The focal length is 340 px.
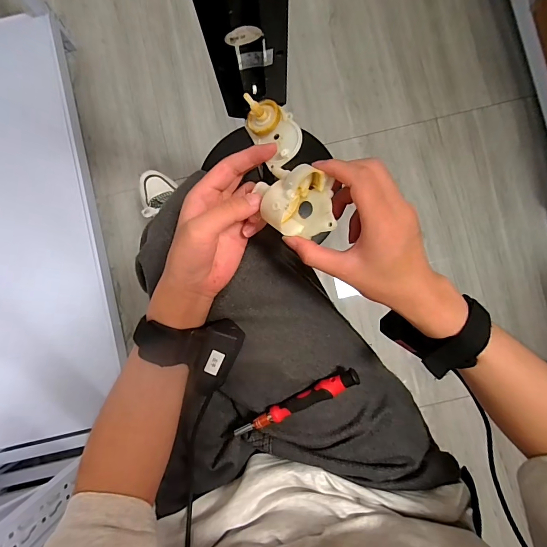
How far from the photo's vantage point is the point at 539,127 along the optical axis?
0.94 meters

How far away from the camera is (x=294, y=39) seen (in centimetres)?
105.2

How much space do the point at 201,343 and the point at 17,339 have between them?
2.747 feet

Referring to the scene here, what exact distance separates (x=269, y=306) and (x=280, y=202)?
0.12 m

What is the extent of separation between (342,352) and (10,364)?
3.067 ft

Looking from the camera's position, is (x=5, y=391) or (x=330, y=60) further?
(x=330, y=60)

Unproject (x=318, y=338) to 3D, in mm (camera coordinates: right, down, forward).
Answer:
(47, 67, 354)

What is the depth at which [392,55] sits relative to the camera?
105.2cm

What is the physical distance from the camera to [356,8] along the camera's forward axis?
104.0 centimetres

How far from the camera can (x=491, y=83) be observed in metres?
1.02

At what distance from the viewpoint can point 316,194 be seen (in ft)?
0.95

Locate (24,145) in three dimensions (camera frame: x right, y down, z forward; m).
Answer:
(-0.630, -0.325, 0.870)

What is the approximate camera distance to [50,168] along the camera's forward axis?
2.867 ft

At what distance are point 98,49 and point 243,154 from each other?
1123 mm

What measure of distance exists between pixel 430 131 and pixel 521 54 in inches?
11.58

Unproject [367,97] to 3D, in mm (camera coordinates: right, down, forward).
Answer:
(288, -535, 1045)

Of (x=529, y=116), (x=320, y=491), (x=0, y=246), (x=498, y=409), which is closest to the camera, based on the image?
(x=498, y=409)

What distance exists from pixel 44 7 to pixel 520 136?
137.8 centimetres

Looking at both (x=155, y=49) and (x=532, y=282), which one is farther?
(x=155, y=49)

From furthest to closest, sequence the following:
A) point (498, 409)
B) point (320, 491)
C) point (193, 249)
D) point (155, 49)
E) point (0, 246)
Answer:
point (155, 49), point (0, 246), point (320, 491), point (498, 409), point (193, 249)

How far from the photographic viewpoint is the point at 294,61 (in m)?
1.05

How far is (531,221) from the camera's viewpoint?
38.26 inches

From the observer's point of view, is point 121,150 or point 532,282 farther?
point 121,150
